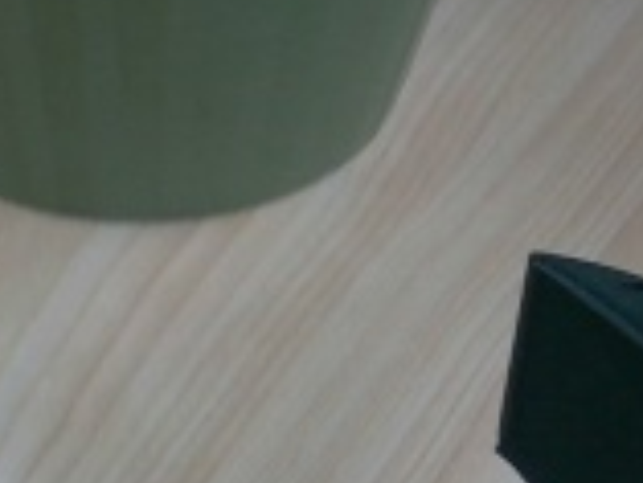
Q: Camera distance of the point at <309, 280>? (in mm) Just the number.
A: 226
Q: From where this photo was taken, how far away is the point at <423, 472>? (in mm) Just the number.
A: 195
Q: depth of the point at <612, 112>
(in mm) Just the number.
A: 290
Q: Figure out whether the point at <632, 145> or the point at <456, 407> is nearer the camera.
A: point at <456, 407>
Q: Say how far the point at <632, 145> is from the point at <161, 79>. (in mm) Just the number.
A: 148
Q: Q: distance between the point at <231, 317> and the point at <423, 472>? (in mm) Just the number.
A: 56
